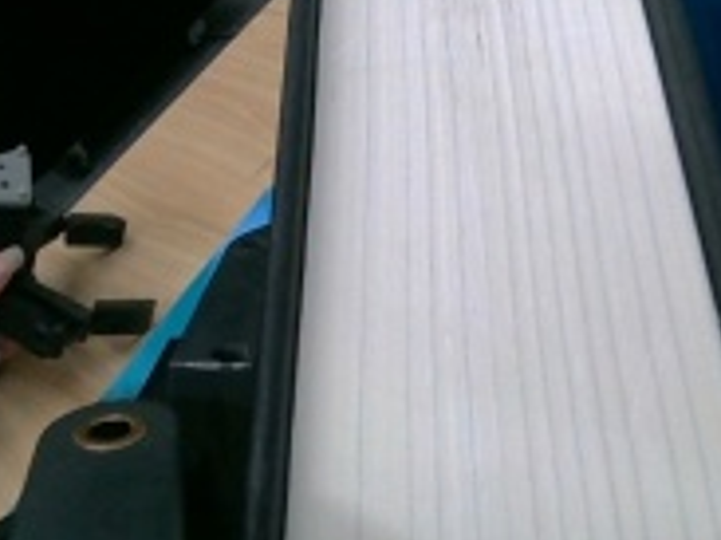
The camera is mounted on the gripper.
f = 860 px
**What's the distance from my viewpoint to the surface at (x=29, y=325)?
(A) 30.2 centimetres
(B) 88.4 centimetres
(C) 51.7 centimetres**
(C) 51.7 centimetres

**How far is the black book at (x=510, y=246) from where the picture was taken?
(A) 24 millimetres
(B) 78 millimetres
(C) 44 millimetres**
(B) 78 millimetres

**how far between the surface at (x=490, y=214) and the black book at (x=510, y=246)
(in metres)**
0.004 metres.

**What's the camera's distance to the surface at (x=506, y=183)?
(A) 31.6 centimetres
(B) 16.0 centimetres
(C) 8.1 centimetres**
(C) 8.1 centimetres

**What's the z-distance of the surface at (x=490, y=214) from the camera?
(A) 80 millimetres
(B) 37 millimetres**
(A) 80 millimetres

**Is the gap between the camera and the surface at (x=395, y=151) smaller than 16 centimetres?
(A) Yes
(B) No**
(A) Yes

